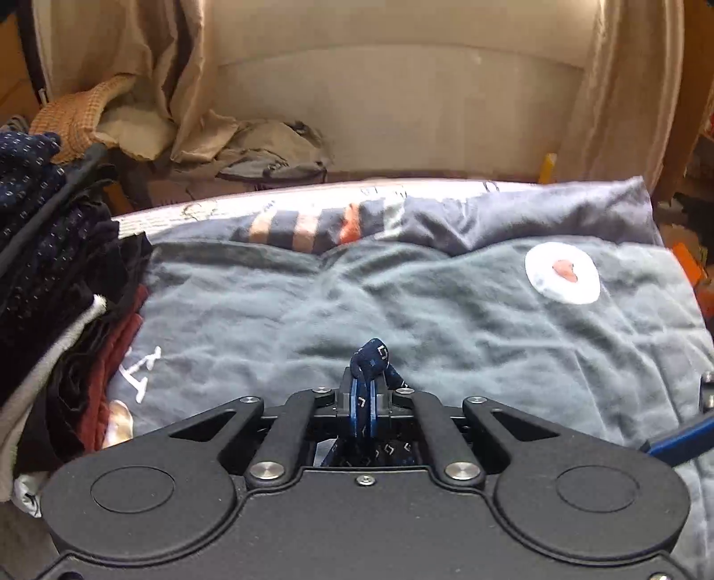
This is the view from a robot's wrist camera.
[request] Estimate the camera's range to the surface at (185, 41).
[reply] 56.9 cm
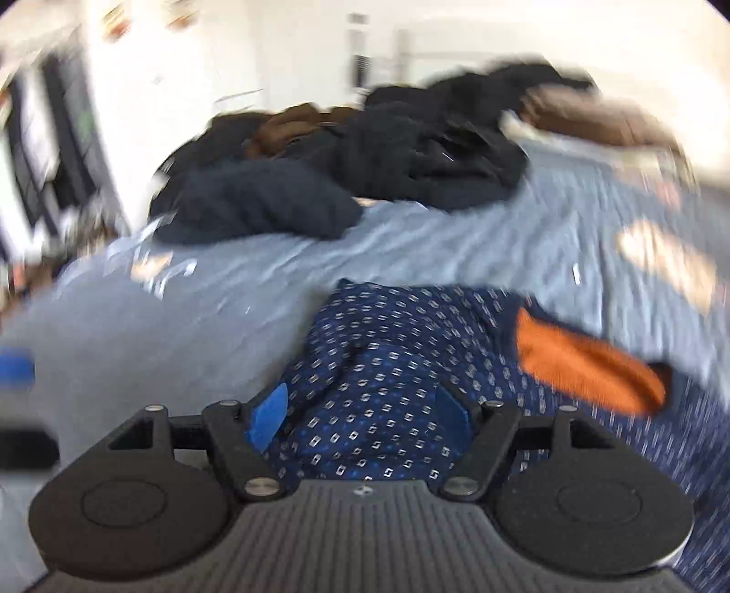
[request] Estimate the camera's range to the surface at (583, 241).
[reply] 41.6 cm
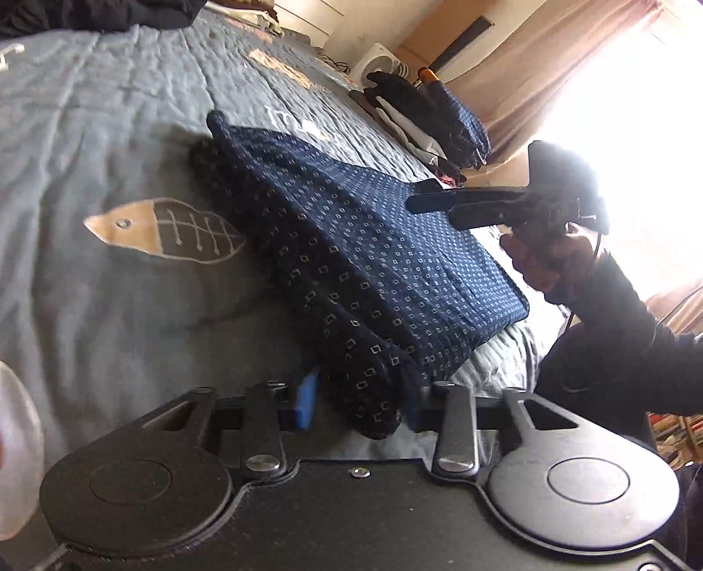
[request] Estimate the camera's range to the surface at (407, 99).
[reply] 90.8 cm
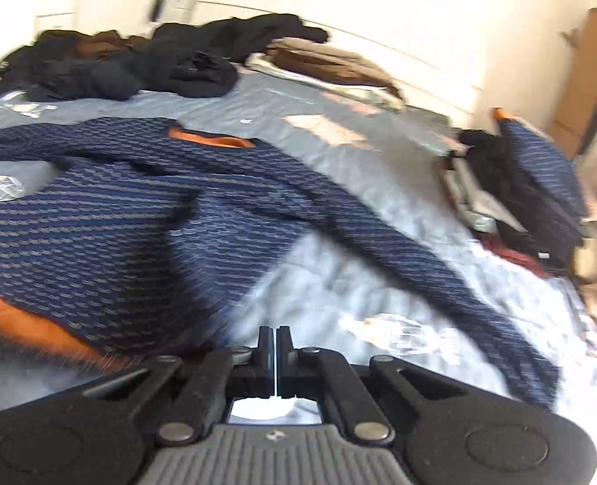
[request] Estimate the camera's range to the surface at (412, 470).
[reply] 4.3 cm
